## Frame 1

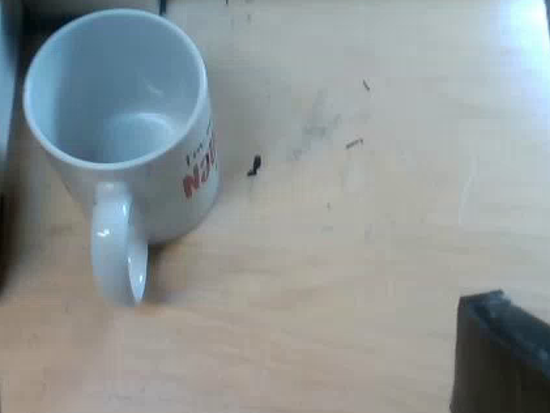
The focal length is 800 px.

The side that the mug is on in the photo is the left.
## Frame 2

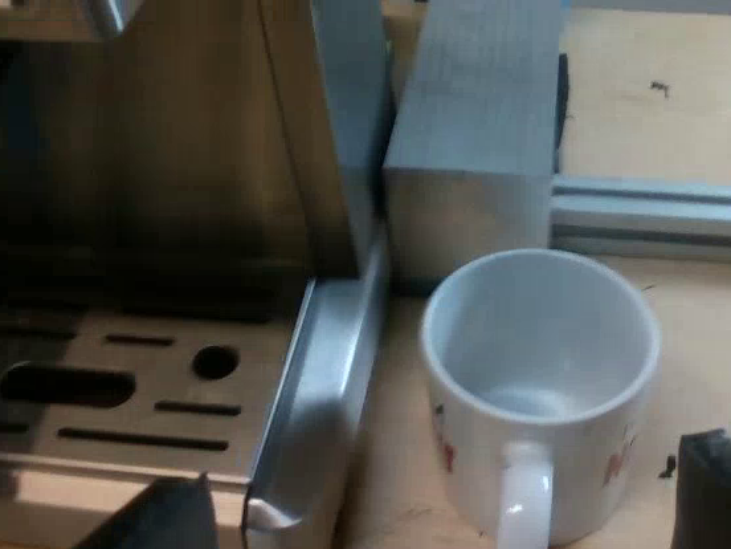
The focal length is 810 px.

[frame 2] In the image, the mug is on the right.
